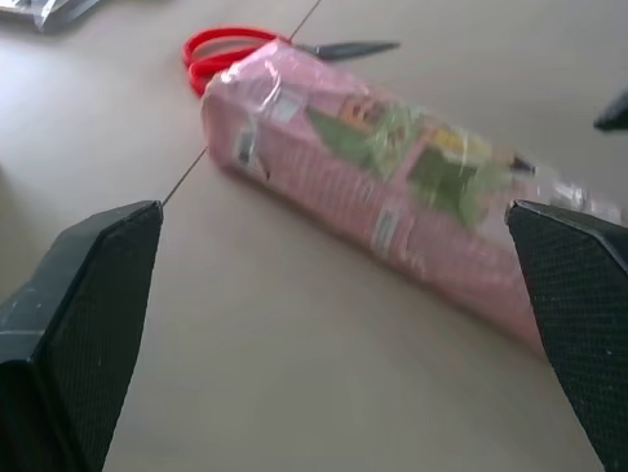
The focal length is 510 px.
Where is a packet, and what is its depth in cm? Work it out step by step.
Pixel: (385, 188)
Opposite edges: (403, 271), (467, 130)
Size in pixels = sqrt((467 - 403)^2 + (271 - 130)^2) = 155 px
Real size: about 7.4 cm
Depth = focal length * real size / size in pixels = 510 * 7.4 / 155 = 24.3 cm
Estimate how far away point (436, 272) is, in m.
0.232
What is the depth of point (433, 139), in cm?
23.7
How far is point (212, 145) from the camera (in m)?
0.293
